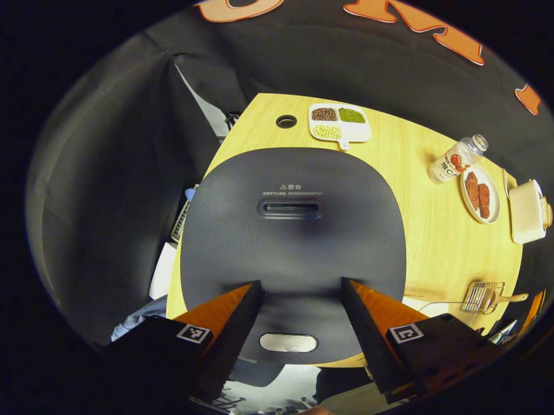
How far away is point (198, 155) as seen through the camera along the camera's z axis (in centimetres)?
95.9

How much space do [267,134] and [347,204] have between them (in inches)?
13.09

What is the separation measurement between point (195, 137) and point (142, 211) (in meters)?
0.52

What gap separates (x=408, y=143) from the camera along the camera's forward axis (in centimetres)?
37.1

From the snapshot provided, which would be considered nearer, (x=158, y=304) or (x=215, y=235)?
(x=215, y=235)

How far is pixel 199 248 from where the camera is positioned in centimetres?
15.3

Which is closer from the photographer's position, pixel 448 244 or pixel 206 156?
pixel 448 244

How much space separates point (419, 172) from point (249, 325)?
0.48m

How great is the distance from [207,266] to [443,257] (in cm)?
45.5

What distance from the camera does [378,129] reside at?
389mm

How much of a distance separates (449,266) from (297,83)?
2.439 feet

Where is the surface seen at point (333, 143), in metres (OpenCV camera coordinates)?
(0.124, -0.167, 0.381)

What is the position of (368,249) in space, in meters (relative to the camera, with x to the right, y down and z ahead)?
(0.077, 0.041, 0.139)

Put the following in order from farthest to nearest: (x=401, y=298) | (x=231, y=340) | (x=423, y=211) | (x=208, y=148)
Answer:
(x=208, y=148) → (x=423, y=211) → (x=401, y=298) → (x=231, y=340)

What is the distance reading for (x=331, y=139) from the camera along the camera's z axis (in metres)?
0.37

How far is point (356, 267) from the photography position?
135mm

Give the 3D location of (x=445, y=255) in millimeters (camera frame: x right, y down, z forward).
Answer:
(376, 125, 275)

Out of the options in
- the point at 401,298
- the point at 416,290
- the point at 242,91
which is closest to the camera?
the point at 401,298

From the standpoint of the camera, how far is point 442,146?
360mm

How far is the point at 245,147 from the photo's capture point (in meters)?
0.40

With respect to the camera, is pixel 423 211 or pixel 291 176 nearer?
pixel 291 176

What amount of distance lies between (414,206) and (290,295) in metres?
0.35

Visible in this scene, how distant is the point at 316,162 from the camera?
0.17 metres
